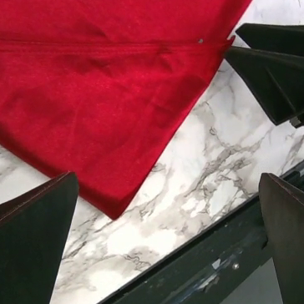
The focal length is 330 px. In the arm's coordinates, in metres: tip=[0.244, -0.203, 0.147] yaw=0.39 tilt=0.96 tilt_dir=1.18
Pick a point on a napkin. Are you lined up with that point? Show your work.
Napkin: pixel (79, 60)
Spot straight below the gripper: (51, 135)
Offset right in the image ≈ 0.028 m
Offset up in the image ≈ 0.052 m
Image right, in the arm's axes = (cos(yaw), sin(yaw)) = (cos(0.39), sin(0.39)) = (0.925, 0.380)
Image up, in the arm's axes = (-sin(yaw), cos(yaw)) = (-0.380, 0.925)
Move = offset right × image right + offset up × image up = 0.028 × (0.925, 0.380) + 0.052 × (-0.380, 0.925) = (0.006, 0.059) m
New position = tip + move = (0.244, -0.203) + (0.006, 0.059) = (0.250, -0.144) m
Distance to move = √(0.006² + 0.059²) = 0.059 m
Lined up (within 0.02 m)? 0.059 ≥ 0.02, so no
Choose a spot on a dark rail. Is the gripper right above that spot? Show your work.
Dark rail: pixel (187, 286)
Spot straight below the gripper: (51, 135)
Offset right in the image ≈ 0.157 m
Offset up in the image ≈ -0.227 m
Image right, in the arm's axes = (cos(yaw), sin(yaw)) = (cos(0.39), sin(0.39)) = (0.925, 0.380)
Image up, in the arm's axes = (-sin(yaw), cos(yaw)) = (-0.380, 0.925)
Move = offset right × image right + offset up × image up = 0.157 × (0.925, 0.380) + (-0.227) × (-0.380, 0.925) = (0.231, -0.150) m
New position = tip + move = (0.244, -0.203) + (0.231, -0.150) = (0.475, -0.353) m
Distance to move = √(0.231² + (-0.150)²) = 0.275 m
Lined up (within 0.02 m)? 0.275 ≥ 0.02, so no
